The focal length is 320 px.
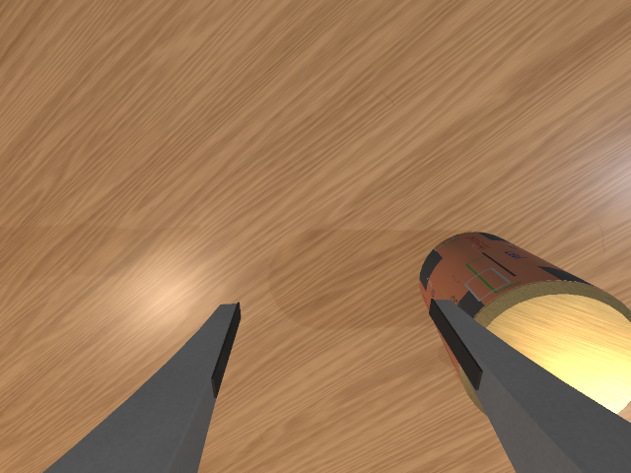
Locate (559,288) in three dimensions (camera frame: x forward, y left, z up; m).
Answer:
(0.129, -0.098, -0.021)

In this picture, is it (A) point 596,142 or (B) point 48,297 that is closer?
(A) point 596,142

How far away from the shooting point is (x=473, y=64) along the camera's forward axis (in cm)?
21.1

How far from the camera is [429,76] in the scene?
21.6cm

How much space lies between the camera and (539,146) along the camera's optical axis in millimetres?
216

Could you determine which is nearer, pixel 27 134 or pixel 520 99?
pixel 520 99

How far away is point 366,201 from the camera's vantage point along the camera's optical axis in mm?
240

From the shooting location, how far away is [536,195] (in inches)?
8.76

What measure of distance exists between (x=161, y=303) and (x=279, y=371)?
12.0 cm

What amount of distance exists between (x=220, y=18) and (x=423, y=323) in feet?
0.890

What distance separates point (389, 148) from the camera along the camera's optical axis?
0.752 ft

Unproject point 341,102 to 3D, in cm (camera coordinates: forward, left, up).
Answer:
(22.7, -1.8, 9.5)

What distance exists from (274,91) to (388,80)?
0.081m

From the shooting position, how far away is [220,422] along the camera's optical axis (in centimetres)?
30.1

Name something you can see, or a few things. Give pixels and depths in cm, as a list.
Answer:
- can (535, 313): 13.1 cm

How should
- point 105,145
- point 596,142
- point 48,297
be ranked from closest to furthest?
point 596,142, point 105,145, point 48,297

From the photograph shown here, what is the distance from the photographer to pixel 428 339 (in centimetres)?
25.6

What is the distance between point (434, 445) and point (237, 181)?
27.6 cm
